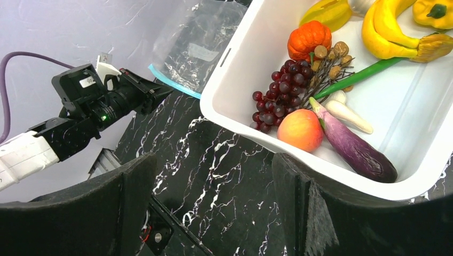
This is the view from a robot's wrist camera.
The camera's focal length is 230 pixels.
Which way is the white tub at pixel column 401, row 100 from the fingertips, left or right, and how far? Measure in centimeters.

Right 28.9 centimeters

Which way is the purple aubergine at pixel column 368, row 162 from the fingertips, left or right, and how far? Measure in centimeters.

Right 21.0 centimeters

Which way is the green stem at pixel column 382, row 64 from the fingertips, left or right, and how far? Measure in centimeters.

Right 27.1 centimeters

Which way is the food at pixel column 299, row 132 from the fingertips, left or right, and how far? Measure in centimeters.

Right 12.3 centimeters

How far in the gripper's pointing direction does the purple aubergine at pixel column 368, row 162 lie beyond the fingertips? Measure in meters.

Approx. 0.086 meters

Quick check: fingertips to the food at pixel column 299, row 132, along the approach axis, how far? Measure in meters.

Approx. 0.143 meters

